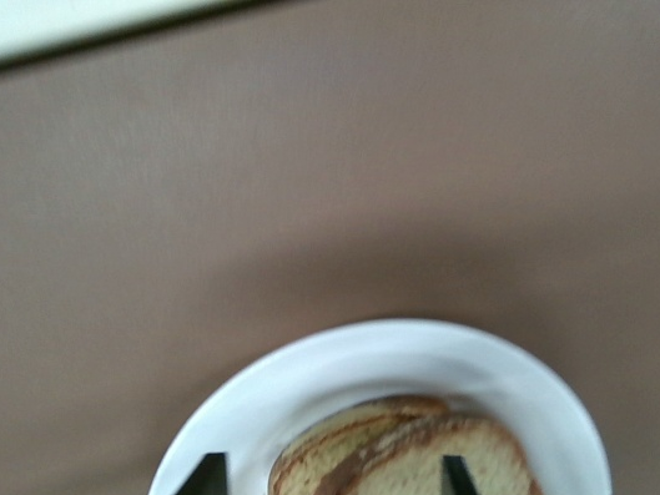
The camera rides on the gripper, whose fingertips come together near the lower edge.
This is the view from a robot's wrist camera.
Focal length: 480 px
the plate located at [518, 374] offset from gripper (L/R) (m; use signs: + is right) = 0.078
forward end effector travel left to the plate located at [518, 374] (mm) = 56
